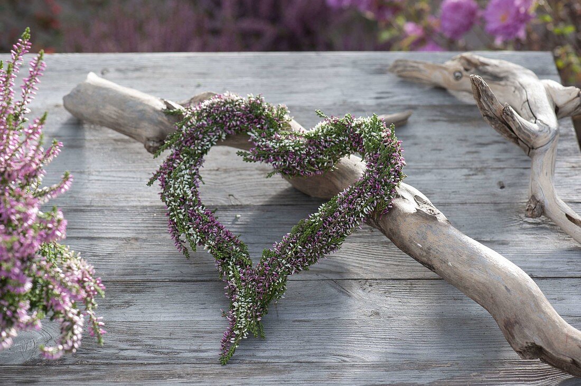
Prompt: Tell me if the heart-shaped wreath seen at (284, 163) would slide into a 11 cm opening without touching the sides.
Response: no

